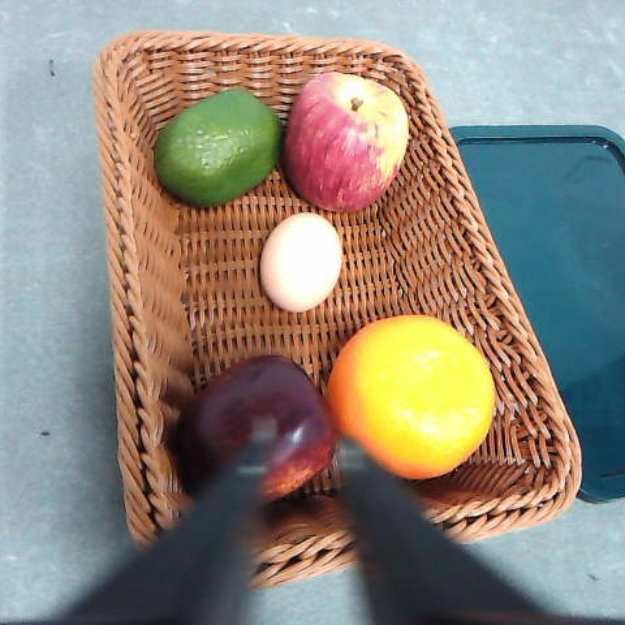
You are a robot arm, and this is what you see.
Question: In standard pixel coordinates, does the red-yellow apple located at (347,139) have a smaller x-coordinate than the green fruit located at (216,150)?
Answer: No.

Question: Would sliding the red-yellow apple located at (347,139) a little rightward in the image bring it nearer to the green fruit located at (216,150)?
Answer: No.

